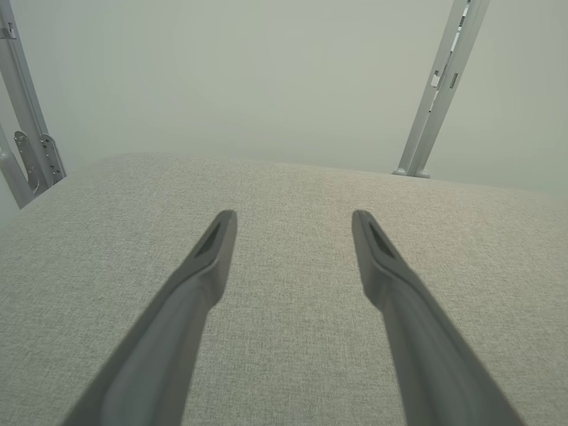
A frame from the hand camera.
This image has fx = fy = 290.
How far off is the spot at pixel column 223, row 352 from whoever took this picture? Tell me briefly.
Roughly 20.5 cm.

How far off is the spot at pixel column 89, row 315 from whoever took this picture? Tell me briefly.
Roughly 21.8 cm.

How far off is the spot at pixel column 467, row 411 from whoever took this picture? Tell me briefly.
Roughly 5.0 cm.

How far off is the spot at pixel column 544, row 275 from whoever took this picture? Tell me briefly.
Roughly 29.2 cm.

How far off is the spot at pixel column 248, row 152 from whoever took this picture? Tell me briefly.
Roughly 77.5 cm.

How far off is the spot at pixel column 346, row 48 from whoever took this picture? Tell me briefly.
Roughly 62.7 cm.

